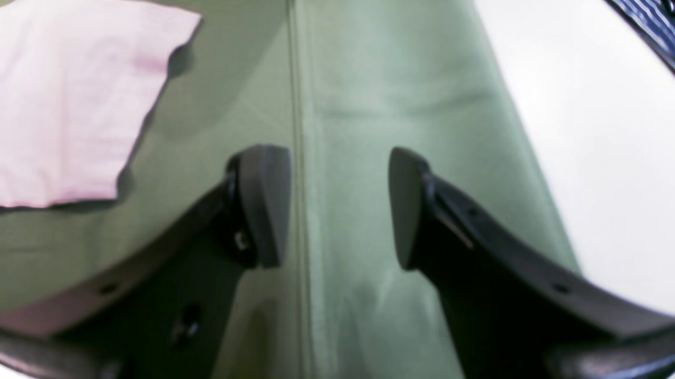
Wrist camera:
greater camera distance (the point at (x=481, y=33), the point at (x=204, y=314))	The point at (x=481, y=33).
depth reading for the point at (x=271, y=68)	23.5 centimetres.
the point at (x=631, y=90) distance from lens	24.7 centimetres.
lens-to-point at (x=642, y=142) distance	22.7 centimetres.
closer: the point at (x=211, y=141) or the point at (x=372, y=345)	The point at (x=372, y=345).
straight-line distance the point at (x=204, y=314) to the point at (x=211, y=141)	15.9 centimetres.
